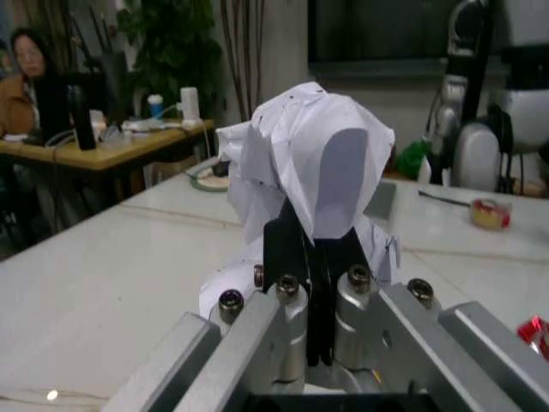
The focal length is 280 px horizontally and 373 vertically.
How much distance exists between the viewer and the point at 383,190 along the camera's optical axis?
63.9cm

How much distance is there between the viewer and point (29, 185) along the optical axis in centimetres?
169.6

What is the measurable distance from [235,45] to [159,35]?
0.682 meters

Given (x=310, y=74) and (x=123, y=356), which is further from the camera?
(x=310, y=74)

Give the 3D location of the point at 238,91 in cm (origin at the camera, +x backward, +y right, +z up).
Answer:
(-238.2, -28.1, 74.9)

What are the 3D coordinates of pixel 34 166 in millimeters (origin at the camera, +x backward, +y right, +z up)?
(-1376, -1179, 153)

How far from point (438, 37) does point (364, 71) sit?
472 mm

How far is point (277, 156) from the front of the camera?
0.120 m

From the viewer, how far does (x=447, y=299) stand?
0.381 m

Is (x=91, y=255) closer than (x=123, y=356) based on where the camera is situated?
No

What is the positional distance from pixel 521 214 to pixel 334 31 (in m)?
1.782

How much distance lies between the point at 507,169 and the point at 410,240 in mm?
429

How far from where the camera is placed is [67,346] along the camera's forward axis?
35.2 cm

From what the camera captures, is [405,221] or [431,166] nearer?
[405,221]

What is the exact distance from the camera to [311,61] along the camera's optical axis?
217.3cm

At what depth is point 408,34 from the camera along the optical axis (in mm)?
1821

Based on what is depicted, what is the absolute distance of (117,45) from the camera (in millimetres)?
3047
